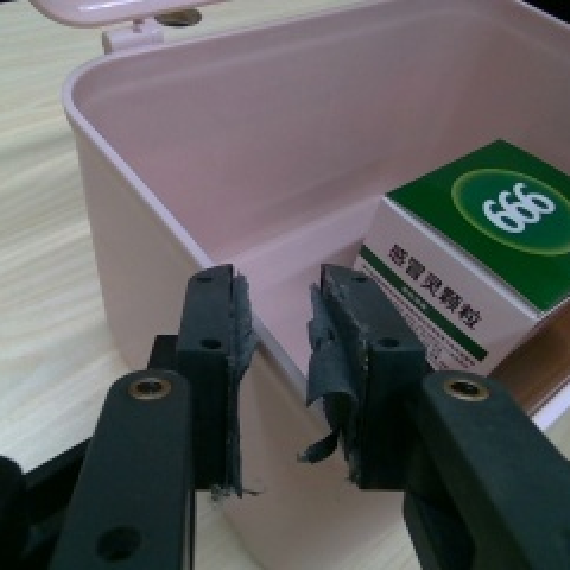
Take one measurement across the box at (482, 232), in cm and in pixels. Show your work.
Physical span ≈ 7.4 cm
Endpoints: (432, 174), (552, 312)
Apparent span = √((552 - 432)² + (312 - 174)²) = 183 px
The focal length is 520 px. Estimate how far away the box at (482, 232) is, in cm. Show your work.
Distance = focal length × physical span / apparent span = 520 × 7.4 / 183 = 21.0 cm
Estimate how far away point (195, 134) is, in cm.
21.1
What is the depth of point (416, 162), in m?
0.302
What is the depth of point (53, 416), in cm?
21.7
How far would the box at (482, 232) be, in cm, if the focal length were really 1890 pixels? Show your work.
Distance = focal length × physical span / apparent span = 1890 × 7.4 / 183 = 76.4 cm
